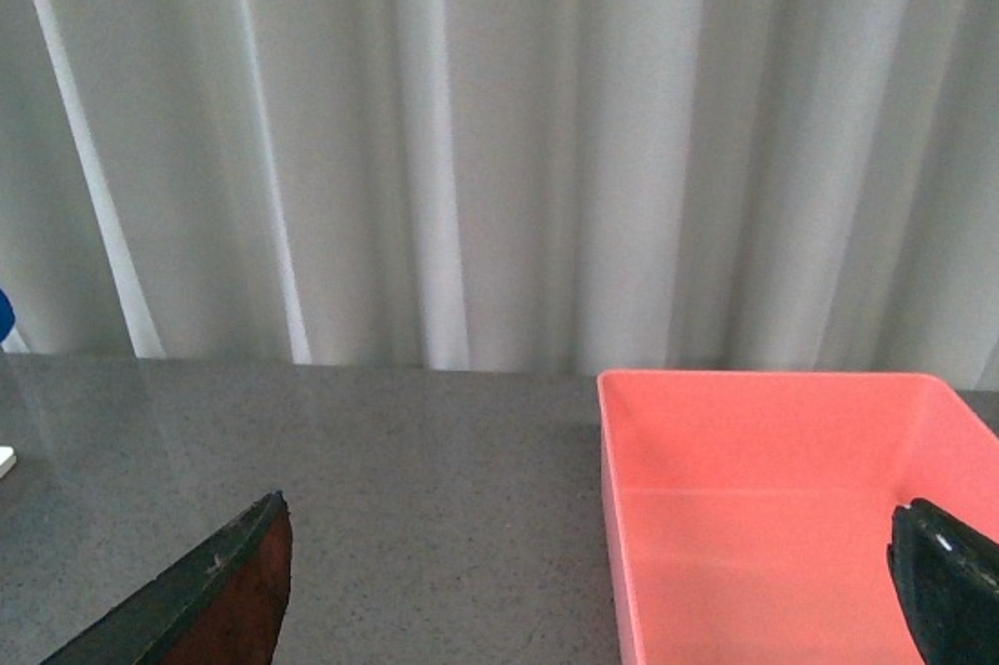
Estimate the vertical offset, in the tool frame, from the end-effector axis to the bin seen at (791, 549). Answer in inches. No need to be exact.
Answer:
12 inches down.
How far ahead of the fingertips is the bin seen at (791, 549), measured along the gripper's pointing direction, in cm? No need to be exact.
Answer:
29 centimeters.
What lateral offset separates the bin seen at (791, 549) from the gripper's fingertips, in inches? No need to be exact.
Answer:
7 inches right.
